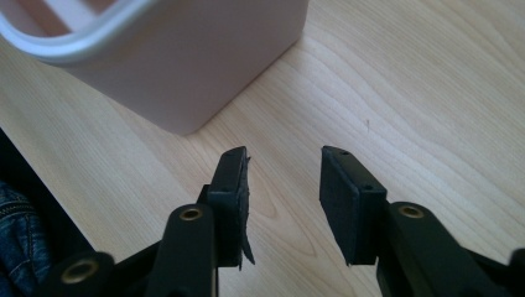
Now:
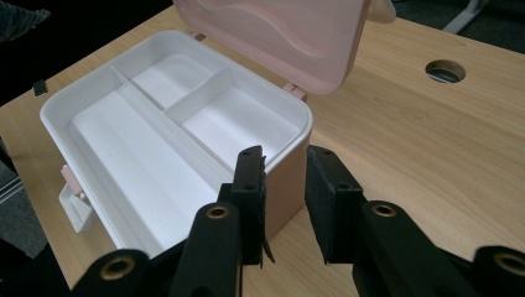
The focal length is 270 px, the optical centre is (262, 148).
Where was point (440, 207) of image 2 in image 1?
[467, 50]
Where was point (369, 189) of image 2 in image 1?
[383, 26]
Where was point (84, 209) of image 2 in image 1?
out of view
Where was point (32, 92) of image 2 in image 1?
out of view
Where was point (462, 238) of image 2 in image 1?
[484, 86]
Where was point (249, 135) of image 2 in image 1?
out of view
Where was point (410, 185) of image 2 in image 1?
[436, 22]
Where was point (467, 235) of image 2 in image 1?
[491, 83]
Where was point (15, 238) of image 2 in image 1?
out of view
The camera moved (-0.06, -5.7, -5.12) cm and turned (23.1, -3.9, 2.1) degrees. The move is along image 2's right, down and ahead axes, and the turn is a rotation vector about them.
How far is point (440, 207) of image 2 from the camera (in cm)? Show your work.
In image 1: (467, 50)
Lens distortion: small
Without the rotation = (467, 50) rotated by (-23.1, 3.9, -2.1) degrees = (481, 153)
Shift in y = 153 - 207 = -54 px
Pixels from centre = 153 - 148 = 5 px
Depth = (focal length · move down - pixels from centre · move ahead) / shift = (270 · (-5.7) - 5 · (-5.12)) / (-54) = (-1539 - (-25.6)) / (-54) = -1513.4 / (-54) = 28.0 cm
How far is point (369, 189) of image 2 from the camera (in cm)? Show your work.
In image 1: (383, 26)
Lens distortion: small
Without the rotation = (383, 26) rotated by (-23.1, 3.9, -2.1) degrees = (391, 136)
Shift in y = 136 - 189 = -53 px
Pixels from centre = 136 - 148 = -12 px
Depth = (focal length · move down - pixels from centre · move ahead) / shift = (270 · (-5.7) - (-12) · (-5.12)) / (-53) = (-1539 - 61.44) / (-53) = -1600.44 / (-53) = 30.2 cm
